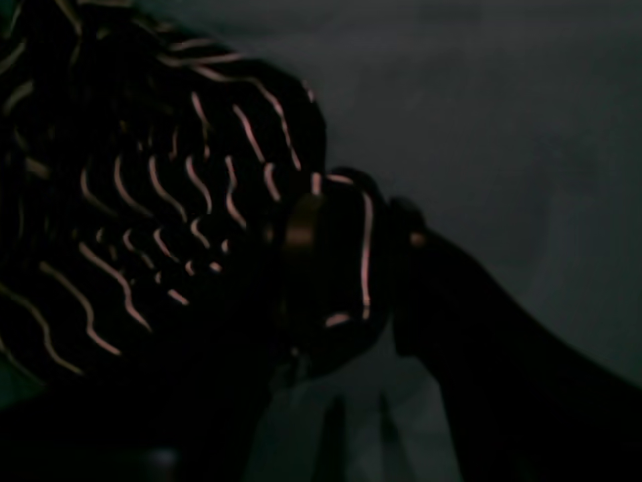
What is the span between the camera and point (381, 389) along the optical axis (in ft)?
0.637

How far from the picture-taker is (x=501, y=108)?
0.666 ft

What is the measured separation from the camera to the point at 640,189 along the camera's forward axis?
0.171m

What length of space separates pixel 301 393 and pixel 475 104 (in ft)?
0.641

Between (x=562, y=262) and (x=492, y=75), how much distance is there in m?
0.116

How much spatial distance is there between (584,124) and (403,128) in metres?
0.098

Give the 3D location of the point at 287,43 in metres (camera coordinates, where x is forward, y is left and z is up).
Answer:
(0.261, 0.022, 0.139)

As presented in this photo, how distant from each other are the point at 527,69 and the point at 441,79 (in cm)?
4.9

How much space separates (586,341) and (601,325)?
0.035 feet

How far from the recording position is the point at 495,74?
20.8 cm

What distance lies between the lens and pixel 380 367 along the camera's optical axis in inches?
7.75

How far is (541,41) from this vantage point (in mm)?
204

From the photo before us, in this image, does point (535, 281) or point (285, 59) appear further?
point (285, 59)

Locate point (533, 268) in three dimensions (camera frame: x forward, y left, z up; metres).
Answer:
(0.180, -0.110, -0.014)

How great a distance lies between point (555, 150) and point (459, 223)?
0.213 ft

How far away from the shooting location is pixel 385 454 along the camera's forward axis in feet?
0.614

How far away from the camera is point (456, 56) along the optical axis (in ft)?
0.717

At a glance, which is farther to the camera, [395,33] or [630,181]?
[395,33]

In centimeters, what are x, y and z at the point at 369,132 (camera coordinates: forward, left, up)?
(22.6, -3.1, 6.7)

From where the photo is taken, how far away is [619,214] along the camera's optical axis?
172 mm
